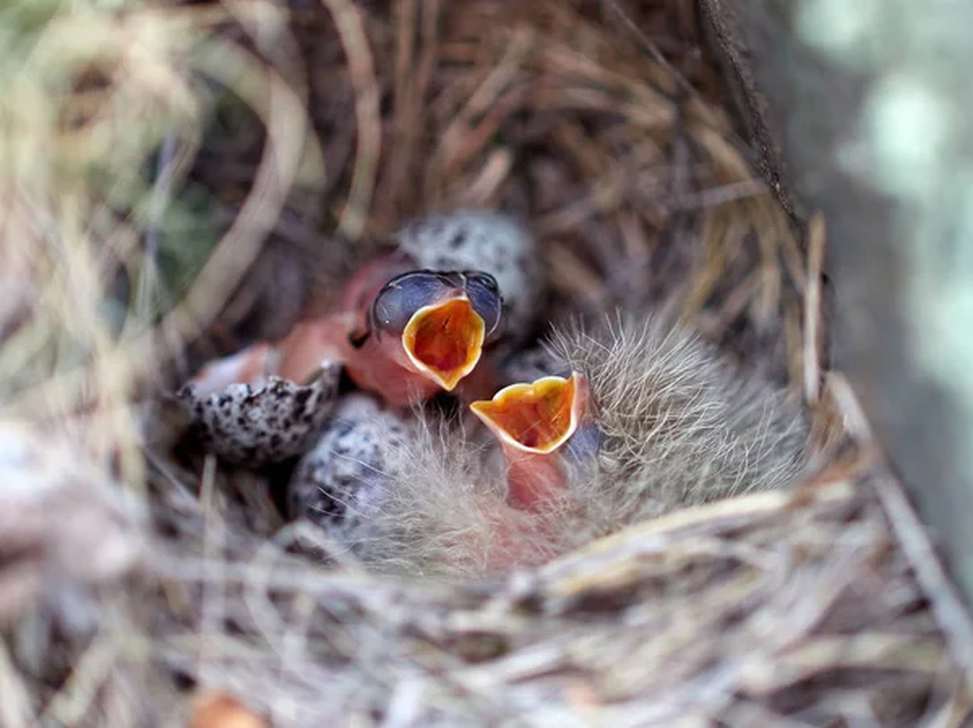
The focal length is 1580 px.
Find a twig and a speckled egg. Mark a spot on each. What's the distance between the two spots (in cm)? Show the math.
Twig: pixel (813, 308), depth ≈ 20.1 cm
Speckled egg: pixel (261, 417), depth ≈ 20.5 cm
Gap in the image plane ≈ 7.2 cm
Depth gap = 20.5 - 20.1 = 0.4 cm
Straight-line distance = sqrt(gap in the image plane^2 + depth gap^2) = sqrt(7.2^2 + 0.4^2) = 7.2 cm
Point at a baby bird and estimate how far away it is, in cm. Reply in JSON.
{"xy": [586, 454], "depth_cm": 19.6}
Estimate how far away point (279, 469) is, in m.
0.219
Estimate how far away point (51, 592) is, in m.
0.192
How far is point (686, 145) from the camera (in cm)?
22.7
